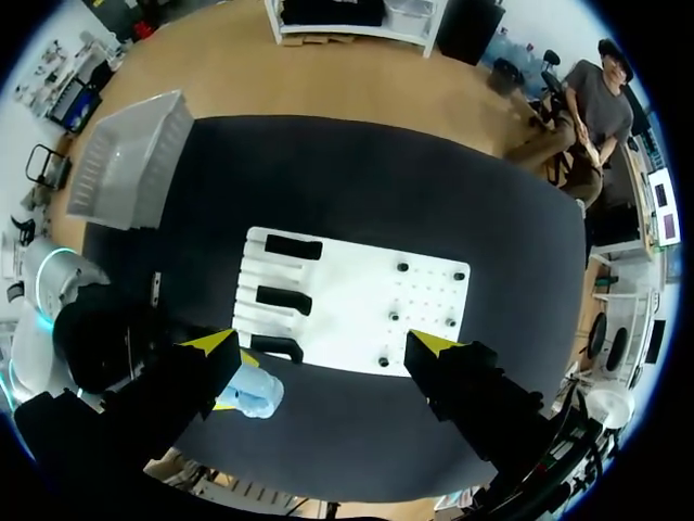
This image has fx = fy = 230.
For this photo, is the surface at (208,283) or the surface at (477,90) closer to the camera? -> Depth-wise, of the surface at (208,283) and the surface at (477,90), the nearer is the surface at (208,283).
